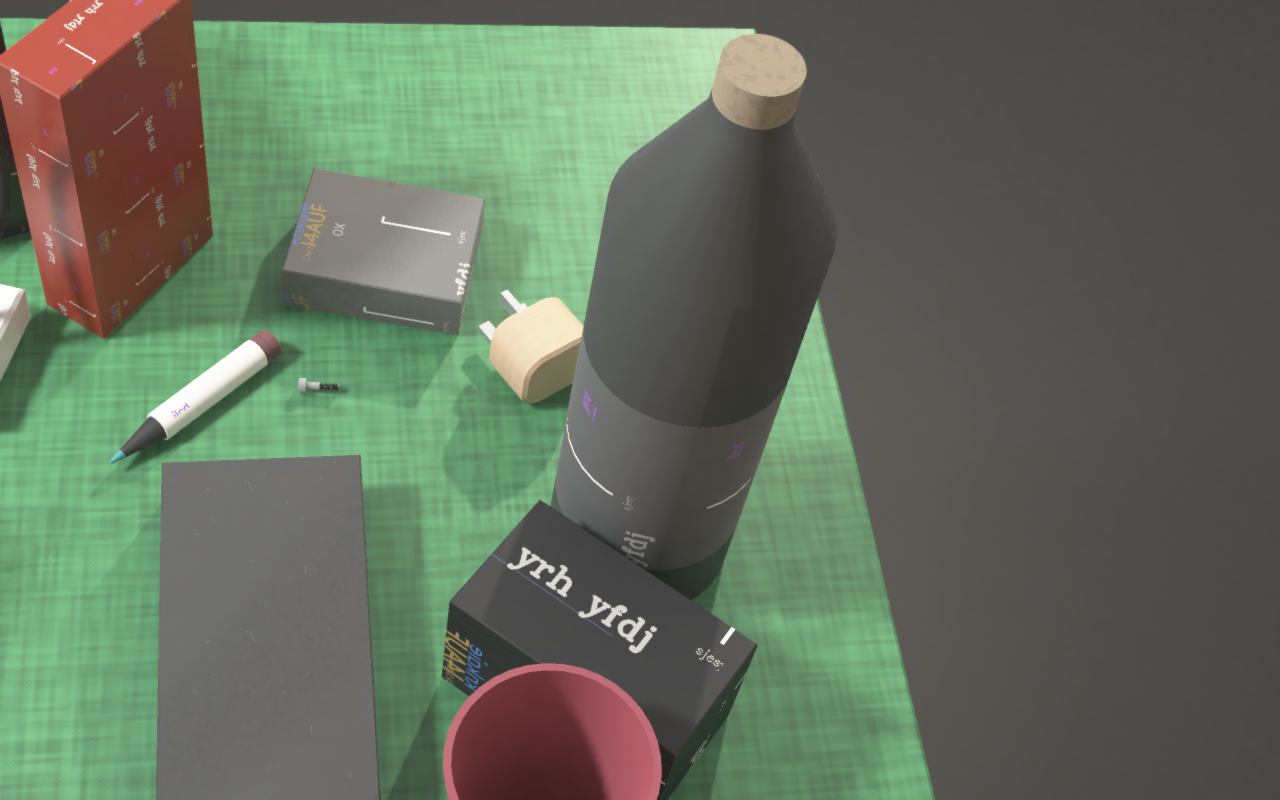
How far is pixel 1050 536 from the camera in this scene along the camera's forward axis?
199.5 centimetres

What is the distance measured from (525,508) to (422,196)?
182 millimetres

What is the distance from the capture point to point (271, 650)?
752 mm

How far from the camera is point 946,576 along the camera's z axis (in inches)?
76.55

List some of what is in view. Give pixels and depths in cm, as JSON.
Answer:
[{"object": "bottle", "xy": [696, 320], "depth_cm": 64.2}, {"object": "marker", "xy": [203, 393], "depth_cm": 84.2}]

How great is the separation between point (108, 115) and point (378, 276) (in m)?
0.162

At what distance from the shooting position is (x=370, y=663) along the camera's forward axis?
0.755 meters

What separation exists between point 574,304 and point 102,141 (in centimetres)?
25.9

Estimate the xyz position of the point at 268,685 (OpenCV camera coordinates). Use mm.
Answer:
(-158, 121, 743)

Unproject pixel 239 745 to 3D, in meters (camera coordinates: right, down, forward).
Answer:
(-0.166, 0.143, 0.726)

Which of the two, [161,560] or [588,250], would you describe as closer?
[161,560]

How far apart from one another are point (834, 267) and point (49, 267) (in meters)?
1.442

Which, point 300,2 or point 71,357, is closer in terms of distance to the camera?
point 71,357

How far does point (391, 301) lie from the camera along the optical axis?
0.883 m

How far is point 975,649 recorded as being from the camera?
189.6 cm

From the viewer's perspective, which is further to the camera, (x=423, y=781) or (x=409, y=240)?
(x=409, y=240)

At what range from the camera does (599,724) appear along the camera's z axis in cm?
70.1

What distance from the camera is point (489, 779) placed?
0.728 m
